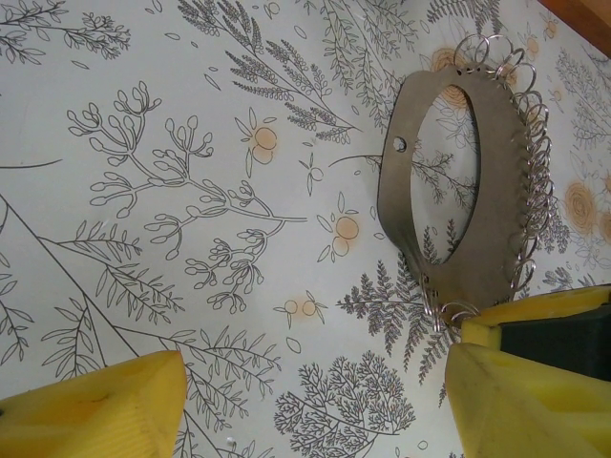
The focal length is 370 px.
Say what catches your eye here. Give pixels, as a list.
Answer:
- keyring [396,191]

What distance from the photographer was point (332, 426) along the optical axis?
16.8 centimetres

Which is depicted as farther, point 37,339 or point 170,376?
point 37,339

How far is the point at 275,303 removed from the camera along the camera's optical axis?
6.42 inches

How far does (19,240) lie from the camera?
0.125m

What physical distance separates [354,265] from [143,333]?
98 millimetres

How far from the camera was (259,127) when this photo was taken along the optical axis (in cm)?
17.0

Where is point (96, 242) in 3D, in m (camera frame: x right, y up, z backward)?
(-0.078, -0.005, -0.135)

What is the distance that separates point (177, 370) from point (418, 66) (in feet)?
0.689

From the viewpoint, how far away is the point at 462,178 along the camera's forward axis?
0.226 m

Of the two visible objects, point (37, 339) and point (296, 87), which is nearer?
point (37, 339)

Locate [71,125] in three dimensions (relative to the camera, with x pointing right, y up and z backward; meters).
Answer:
(-0.088, 0.039, -0.136)

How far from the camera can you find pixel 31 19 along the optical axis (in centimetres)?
13.5

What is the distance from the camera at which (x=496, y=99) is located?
0.820 ft

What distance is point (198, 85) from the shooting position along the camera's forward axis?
0.524ft

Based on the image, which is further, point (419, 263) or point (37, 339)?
point (419, 263)

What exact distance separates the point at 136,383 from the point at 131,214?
8.4 centimetres

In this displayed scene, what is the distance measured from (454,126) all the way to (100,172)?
0.641 feet
